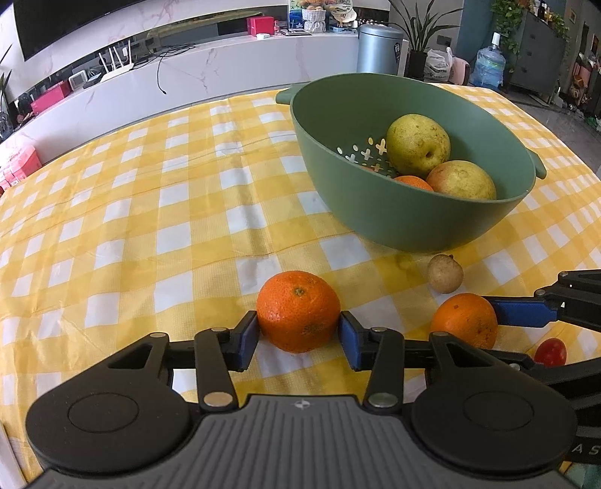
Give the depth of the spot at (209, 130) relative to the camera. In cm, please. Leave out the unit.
30.8
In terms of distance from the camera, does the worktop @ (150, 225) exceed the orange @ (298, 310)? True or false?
true
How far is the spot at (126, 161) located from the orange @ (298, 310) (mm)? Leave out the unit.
289
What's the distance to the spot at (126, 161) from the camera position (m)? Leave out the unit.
0.277
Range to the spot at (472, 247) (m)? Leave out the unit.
0.198
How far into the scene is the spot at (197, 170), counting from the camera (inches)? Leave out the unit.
10.1
